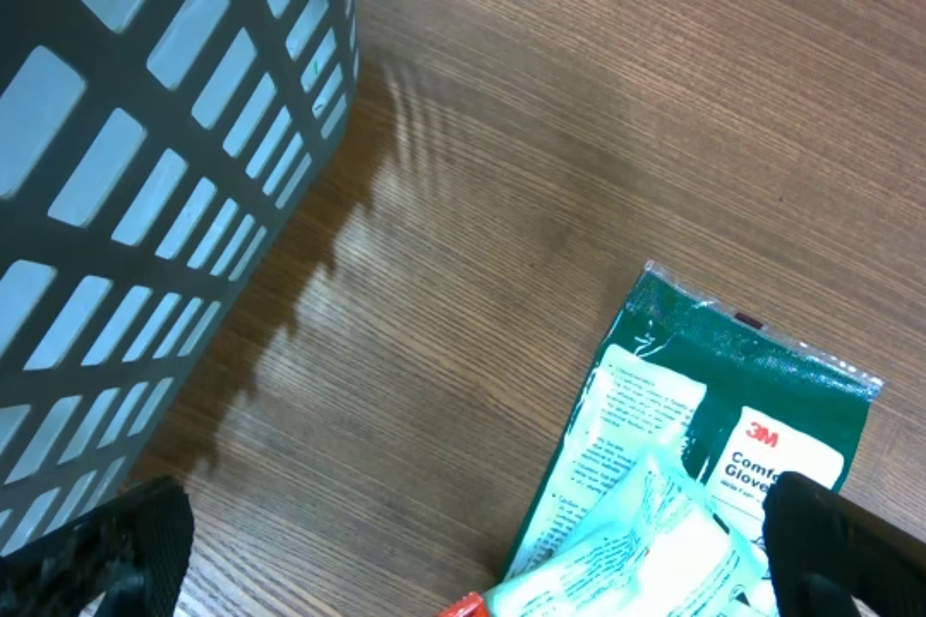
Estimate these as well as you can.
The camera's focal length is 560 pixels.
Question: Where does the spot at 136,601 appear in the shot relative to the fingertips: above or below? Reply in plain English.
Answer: The spot at 136,601 appears below the fingertips in the shot.

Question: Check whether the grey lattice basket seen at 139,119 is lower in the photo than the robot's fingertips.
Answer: No.

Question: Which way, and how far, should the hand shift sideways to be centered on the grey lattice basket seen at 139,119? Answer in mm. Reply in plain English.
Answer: The left/right displacement of the grey lattice basket seen at 139,119 relative to the tool tip is 74 mm to the left.

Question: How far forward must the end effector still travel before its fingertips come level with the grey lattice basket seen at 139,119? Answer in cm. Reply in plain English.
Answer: Ignoring sideways offset, the grey lattice basket seen at 139,119 is ahead of the fingertips along the gripper's axis by 5.5 cm.

